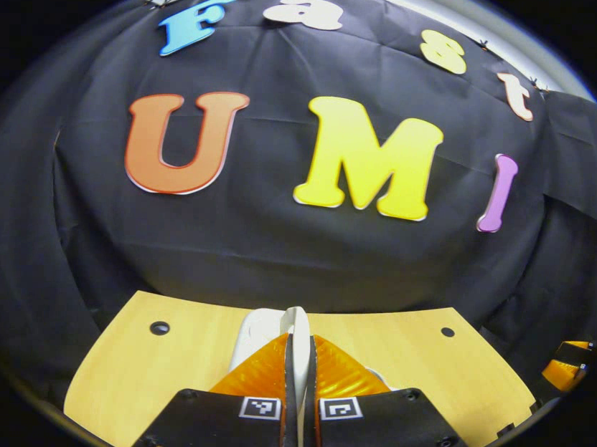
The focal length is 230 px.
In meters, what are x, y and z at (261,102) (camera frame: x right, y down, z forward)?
(-0.084, -0.308, 0.437)

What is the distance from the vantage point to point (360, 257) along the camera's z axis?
21.73 inches

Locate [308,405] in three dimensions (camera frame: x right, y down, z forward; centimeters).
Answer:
(0.3, 7.8, 5.9)

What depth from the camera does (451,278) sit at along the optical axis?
1.977 ft

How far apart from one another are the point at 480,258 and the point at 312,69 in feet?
2.68

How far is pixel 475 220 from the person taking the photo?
545 mm

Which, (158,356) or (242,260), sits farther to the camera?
(242,260)

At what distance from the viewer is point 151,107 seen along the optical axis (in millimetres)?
408

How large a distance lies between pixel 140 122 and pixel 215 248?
1.398ft

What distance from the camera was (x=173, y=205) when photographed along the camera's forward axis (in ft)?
1.58

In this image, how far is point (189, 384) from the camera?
28.8cm

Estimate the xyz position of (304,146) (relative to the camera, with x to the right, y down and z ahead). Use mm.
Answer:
(12, -192, 472)

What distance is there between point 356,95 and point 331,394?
0.58 m

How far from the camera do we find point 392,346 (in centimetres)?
47.8

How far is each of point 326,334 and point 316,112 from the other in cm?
61.1

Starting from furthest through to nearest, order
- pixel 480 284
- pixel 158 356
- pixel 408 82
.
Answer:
pixel 480 284 → pixel 408 82 → pixel 158 356

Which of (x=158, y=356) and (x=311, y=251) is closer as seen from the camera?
(x=158, y=356)

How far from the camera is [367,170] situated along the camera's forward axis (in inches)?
19.38

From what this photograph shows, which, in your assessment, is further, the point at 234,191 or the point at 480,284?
the point at 480,284

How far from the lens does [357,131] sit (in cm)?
46.5

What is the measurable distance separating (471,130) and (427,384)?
786mm

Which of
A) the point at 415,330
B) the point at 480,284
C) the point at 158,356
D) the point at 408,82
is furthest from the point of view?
the point at 480,284

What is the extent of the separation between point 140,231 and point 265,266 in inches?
13.57
